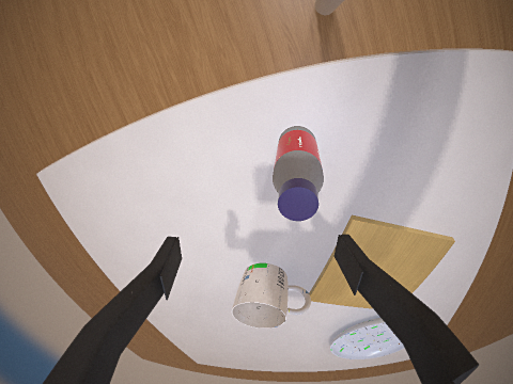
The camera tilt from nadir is 33°.
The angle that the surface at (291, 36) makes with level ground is 0°.
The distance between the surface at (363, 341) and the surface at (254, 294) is 41.2 centimetres.
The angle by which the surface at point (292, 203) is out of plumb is 90°.
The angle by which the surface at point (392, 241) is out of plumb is 90°.
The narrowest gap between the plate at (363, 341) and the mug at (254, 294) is 17.5 centimetres.
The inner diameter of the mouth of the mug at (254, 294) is 8.3 centimetres.
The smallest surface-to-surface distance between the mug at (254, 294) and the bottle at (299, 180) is 18.2 centimetres.
